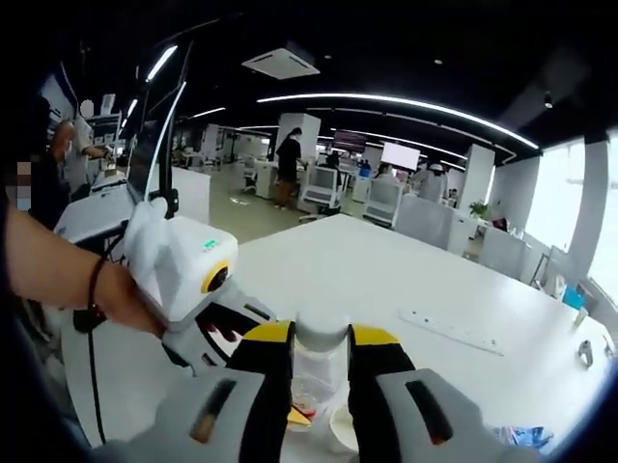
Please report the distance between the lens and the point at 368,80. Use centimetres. about 287.0 centimetres
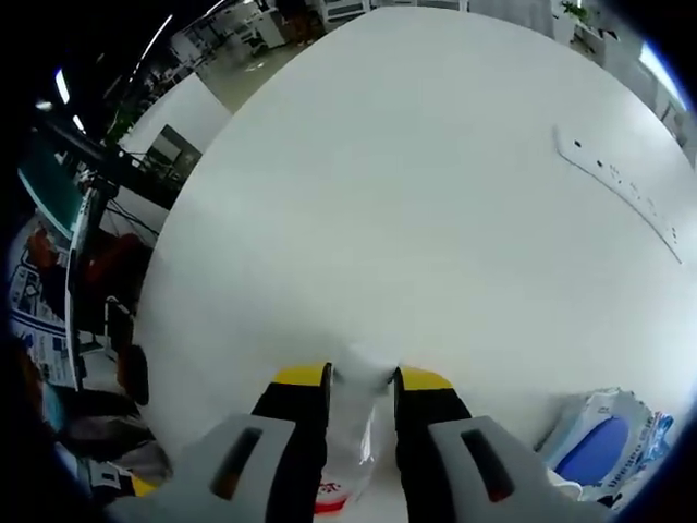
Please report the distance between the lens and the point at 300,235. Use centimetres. about 18.1 centimetres
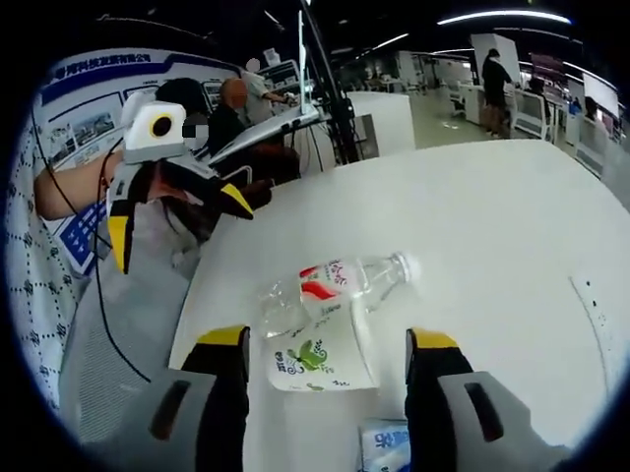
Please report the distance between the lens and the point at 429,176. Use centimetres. about 35.8 centimetres
